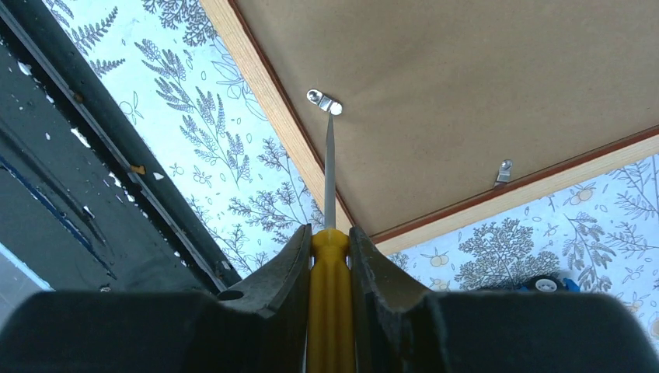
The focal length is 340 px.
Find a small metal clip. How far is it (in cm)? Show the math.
Location: (321, 100)
Edges: (307, 93), (341, 111)
Apparent size = √((341 - 307)² + (111 - 93)²) = 38 px
Real size ≈ 2.4 cm
Depth = focal length · real size / apparent size = 340 · 2.4 / 38 = 21.5 cm
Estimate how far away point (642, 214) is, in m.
0.258
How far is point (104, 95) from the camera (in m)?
0.217
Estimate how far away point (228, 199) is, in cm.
25.0
